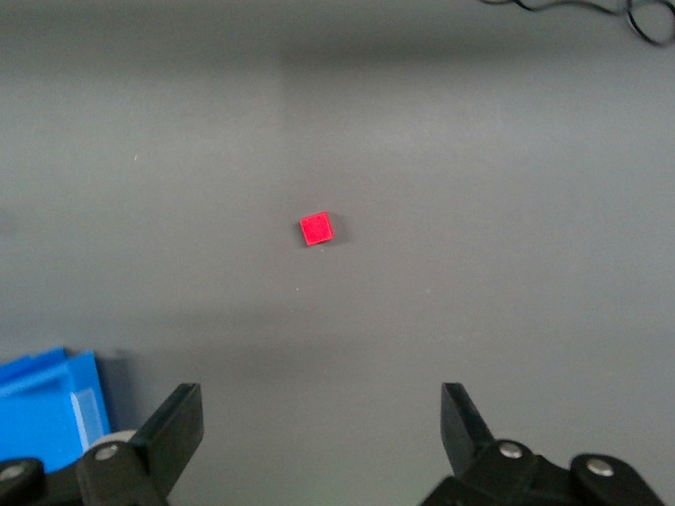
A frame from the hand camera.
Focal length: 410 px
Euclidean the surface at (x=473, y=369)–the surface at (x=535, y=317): 0.118 metres
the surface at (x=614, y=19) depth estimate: 0.531 metres
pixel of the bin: (x=49, y=396)
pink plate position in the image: no pink plate in view
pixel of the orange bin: not visible
